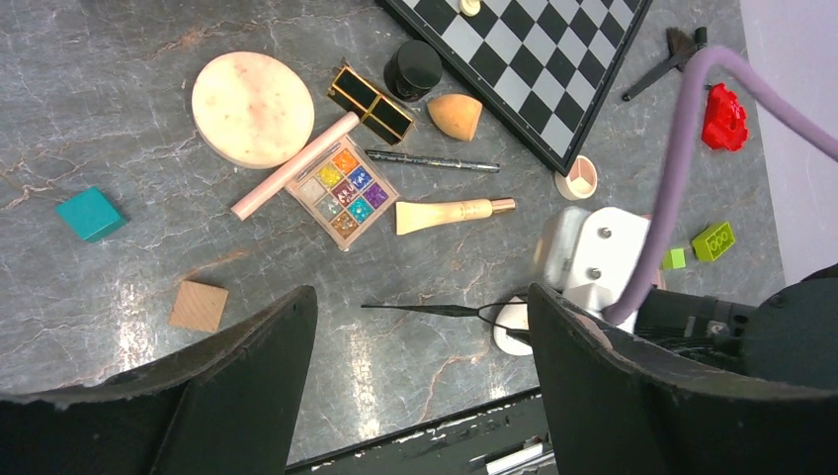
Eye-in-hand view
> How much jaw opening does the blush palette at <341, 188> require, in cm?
7.0 cm
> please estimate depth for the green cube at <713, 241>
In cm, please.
58.1 cm
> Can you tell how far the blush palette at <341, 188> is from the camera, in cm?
35.9 cm
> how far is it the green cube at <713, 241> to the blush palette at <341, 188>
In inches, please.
20.4 in
